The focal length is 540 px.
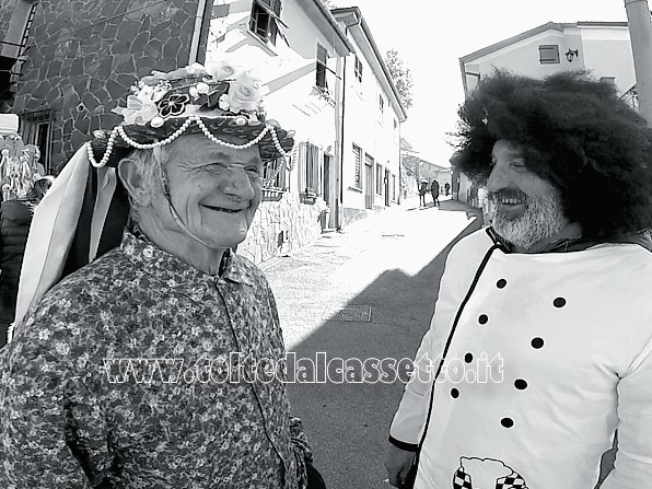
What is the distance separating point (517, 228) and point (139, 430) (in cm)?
121

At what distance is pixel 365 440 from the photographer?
400cm

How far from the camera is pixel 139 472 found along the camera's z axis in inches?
53.2

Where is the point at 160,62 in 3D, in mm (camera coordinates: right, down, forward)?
(-2664, -2918, 8572)

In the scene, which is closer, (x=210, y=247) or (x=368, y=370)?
(x=210, y=247)

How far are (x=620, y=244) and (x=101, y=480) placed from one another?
1.55 m

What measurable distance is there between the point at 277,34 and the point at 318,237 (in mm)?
5292

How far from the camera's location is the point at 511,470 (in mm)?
1559

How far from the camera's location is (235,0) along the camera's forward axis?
352 inches

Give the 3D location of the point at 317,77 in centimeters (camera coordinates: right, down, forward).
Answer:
(-21, -414, 1330)

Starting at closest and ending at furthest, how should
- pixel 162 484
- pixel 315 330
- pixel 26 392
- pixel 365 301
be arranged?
pixel 26 392
pixel 162 484
pixel 315 330
pixel 365 301

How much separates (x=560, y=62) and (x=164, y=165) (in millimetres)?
18868

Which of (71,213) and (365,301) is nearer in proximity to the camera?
(71,213)

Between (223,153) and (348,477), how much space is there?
2725 mm

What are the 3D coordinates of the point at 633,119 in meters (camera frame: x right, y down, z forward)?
(0.95, -0.39, 1.70)

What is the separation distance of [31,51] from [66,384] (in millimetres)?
11176

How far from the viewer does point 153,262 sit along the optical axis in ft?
4.60

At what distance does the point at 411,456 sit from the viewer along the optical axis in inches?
82.4

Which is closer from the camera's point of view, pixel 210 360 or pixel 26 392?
pixel 26 392

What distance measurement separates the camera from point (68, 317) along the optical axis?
4.06ft

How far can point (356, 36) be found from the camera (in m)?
16.9

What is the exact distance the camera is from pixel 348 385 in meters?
5.06

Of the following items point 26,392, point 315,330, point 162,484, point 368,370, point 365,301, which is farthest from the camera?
point 365,301
